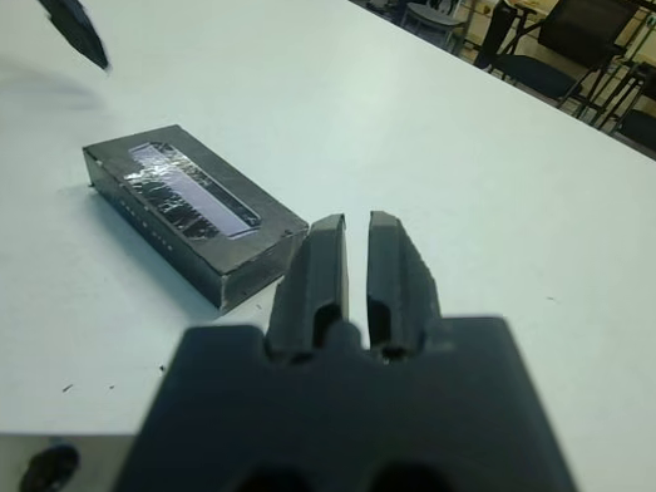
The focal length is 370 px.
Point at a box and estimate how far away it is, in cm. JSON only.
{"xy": [223, 234], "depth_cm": 17.2}
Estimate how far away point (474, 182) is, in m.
0.329
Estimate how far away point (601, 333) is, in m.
0.233
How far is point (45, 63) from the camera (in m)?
0.284
